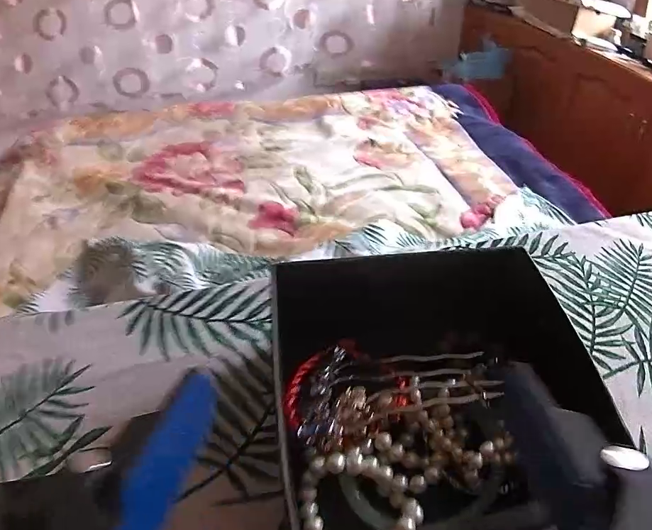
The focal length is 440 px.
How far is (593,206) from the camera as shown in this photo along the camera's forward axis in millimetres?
841

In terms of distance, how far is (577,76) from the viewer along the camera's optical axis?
130.5cm

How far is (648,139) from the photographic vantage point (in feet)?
3.551

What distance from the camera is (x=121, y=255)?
0.649 metres

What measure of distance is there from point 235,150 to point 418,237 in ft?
1.704

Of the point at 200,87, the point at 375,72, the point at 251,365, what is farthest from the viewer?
the point at 375,72

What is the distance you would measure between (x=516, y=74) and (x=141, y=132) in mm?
1503

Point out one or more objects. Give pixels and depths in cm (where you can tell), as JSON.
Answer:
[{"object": "white pearl strand", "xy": [351, 490]}, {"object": "black box", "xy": [415, 299], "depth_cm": 21.1}, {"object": "red cord", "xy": [312, 370]}, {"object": "jewelry", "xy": [394, 440], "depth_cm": 17.7}, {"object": "leaf-print bedspread", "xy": [60, 398], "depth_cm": 20.1}]

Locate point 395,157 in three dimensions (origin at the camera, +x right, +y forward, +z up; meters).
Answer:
(0.161, 0.989, 0.250)

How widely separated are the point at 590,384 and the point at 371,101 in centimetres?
121.8

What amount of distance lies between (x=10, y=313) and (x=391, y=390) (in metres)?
0.628

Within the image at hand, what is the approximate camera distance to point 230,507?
16.7 cm

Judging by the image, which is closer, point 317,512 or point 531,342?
point 317,512

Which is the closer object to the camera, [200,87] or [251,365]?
[251,365]

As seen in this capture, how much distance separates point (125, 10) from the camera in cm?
145.2

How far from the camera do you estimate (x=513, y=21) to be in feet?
5.082

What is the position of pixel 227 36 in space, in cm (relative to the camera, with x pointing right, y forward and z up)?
(-44.2, 167.5, 98.3)

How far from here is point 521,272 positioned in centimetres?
20.3
